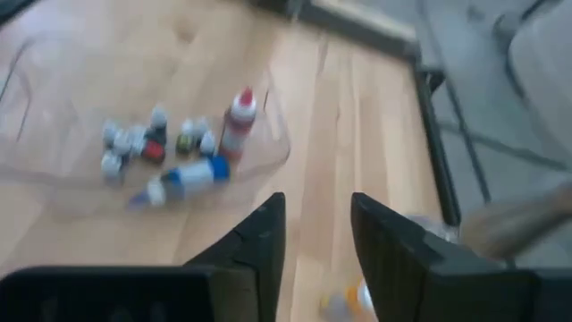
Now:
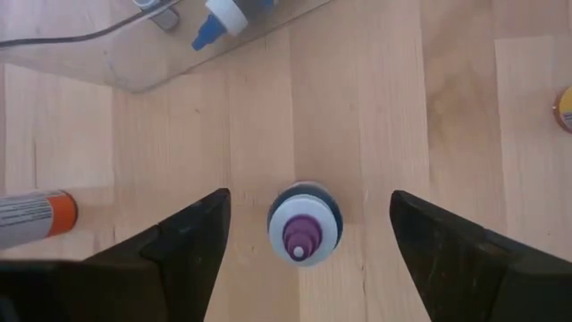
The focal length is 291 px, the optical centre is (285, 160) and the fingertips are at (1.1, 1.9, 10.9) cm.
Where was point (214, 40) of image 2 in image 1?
[141, 206]
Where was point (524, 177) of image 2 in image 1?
out of view
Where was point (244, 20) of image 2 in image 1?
[163, 201]
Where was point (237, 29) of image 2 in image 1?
[157, 205]
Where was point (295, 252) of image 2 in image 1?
out of view
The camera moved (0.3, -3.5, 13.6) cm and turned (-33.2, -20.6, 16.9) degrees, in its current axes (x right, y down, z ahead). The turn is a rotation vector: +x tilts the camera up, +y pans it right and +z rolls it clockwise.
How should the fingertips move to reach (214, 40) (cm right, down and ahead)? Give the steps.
Match in image 1: (141, 206)
Lens distortion: small
Without the rotation = (141, 206) rotated by (33.2, 20.6, -16.9) degrees = (246, 58)
Disparity in x = 246 − 214 = 32 px
Pixels from centre = 246 − 285 = -39 px
Depth = (focal length × move right − pixels from centre × move ahead) / disparity = (291 × 0.3 − (-39) × 13.6) / 32 = (87.3 − (-530.4)) / 32 = 617.7 / 32 = 19.3 cm
Right of the camera = (x − centre x) × depth / focal length = (214 − 285) × 19.3 / 291 = -4.7 cm
Down from the camera = (y − centre y) × depth / focal length = (40 − 160) × 19.3 / 291 = -8.0 cm
From the fingertips = (right, down, depth) − fingertips = (-4.7, -8.0, 19.3) − (1.1, 1.9, 10.9) = (-5.8, -9.9, 8.4) cm
Between the fingers? no
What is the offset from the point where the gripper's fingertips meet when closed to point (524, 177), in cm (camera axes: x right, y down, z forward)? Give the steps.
Match in image 1: out of view, so can't triangulate
Depth by eye ≈ 19.1 cm
Right of the camera ≈ 15.9 cm
Down from the camera ≈ 1.2 cm
From the fingertips = (right, down, depth) − fingertips = (15.9, 1.2, 19.1) − (1.1, 1.9, 10.9) = (14.8, -0.7, 8.2) cm
Between the fingers? no
